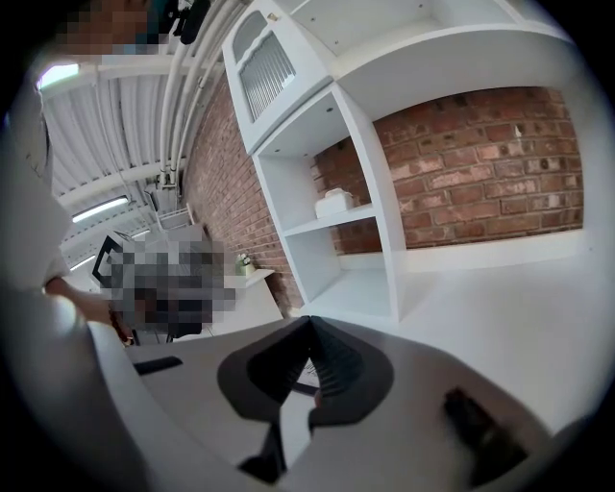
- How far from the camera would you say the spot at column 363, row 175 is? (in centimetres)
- 50.5 centimetres.
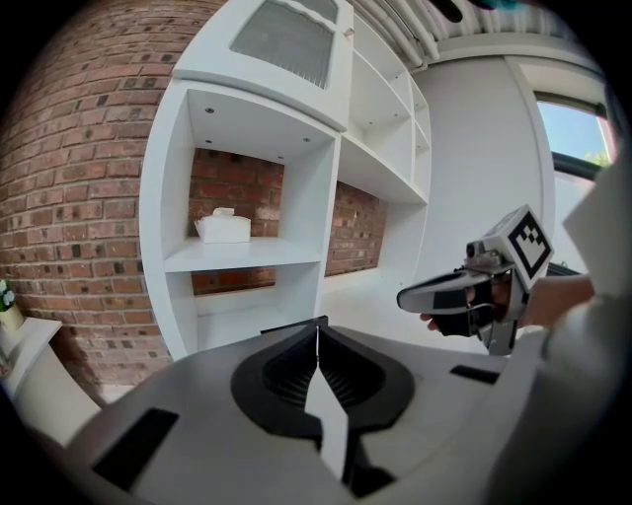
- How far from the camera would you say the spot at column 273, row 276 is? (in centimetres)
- 59.7 centimetres.
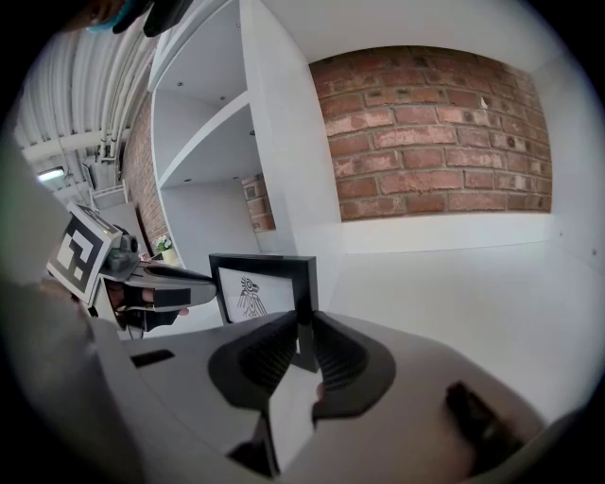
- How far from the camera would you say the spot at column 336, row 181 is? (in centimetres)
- 38.3 centimetres.
